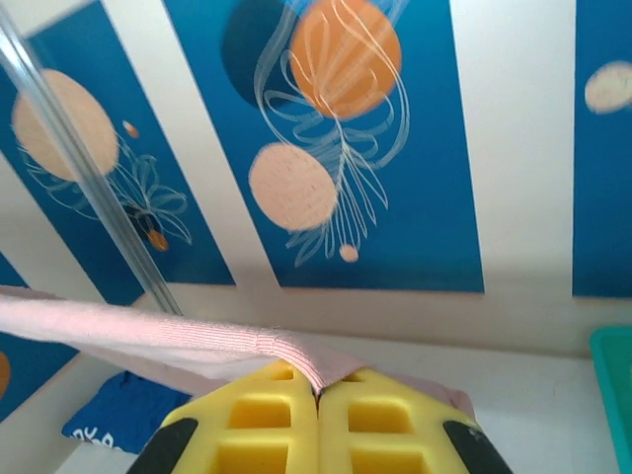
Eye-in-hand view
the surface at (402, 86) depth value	52.4 centimeters.
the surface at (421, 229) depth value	63.2 centimeters.
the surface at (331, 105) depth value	57.9 centimeters.
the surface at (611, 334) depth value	53.9 centimeters.
